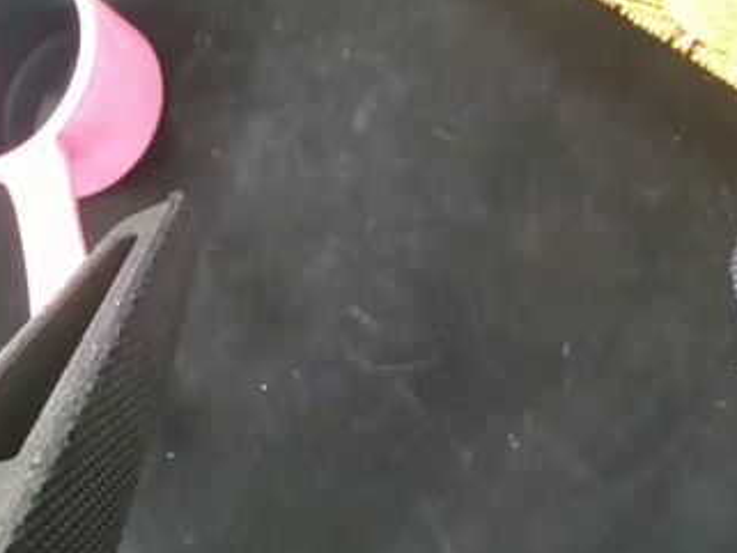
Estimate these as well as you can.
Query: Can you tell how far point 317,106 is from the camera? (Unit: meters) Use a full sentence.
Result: In this image, the depth of point 317,106 is roughly 0.291 meters.
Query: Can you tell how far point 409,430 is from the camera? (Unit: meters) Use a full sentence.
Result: In this image, the depth of point 409,430 is roughly 0.260 meters.
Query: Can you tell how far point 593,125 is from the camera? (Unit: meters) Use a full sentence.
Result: In this image, the depth of point 593,125 is roughly 0.256 meters.
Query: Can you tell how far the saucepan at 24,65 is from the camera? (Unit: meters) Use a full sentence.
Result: In this image, the depth of the saucepan at 24,65 is roughly 0.340 meters.
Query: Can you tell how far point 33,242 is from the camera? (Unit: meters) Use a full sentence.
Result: In this image, the depth of point 33,242 is roughly 0.256 meters.
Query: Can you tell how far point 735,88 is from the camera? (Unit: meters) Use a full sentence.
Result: In this image, the depth of point 735,88 is roughly 0.243 meters.
